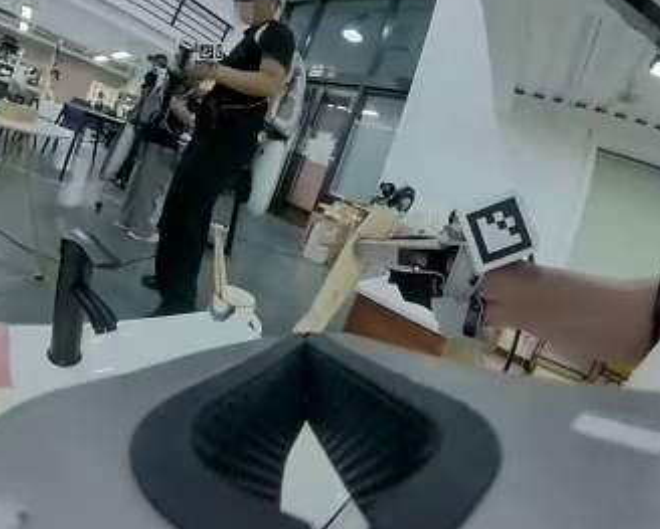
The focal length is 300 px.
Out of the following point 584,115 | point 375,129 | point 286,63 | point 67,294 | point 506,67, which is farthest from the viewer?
point 375,129

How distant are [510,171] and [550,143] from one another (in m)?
0.592

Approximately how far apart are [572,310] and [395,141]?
3949 millimetres

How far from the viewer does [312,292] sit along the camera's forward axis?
97.86 inches

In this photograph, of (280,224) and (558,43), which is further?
(280,224)

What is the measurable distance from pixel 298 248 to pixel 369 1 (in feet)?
15.368

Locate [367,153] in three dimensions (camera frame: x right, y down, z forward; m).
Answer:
(0.601, -1.697, 4.480)

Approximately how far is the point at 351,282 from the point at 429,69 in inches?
166.73

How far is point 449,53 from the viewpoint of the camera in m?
3.290

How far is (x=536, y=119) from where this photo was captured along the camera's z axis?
9.748 feet

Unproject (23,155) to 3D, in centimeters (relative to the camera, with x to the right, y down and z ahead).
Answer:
(-325.0, -95.2, 216.2)

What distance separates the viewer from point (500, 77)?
241.0 cm

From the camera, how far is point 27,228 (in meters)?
1.255

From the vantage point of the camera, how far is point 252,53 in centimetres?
101.2

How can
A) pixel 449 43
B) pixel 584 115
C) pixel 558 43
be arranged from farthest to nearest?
pixel 449 43 > pixel 584 115 > pixel 558 43

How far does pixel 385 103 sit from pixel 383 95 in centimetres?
15.2

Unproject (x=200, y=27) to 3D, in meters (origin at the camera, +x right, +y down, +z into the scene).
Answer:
(-2.723, -4.880, 4.728)

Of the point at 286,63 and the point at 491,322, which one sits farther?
the point at 286,63

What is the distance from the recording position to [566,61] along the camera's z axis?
200.9 cm

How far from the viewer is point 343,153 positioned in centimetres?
465.8

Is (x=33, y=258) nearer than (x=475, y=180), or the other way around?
(x=33, y=258)

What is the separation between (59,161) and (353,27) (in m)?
5.146

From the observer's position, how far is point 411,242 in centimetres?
33.0
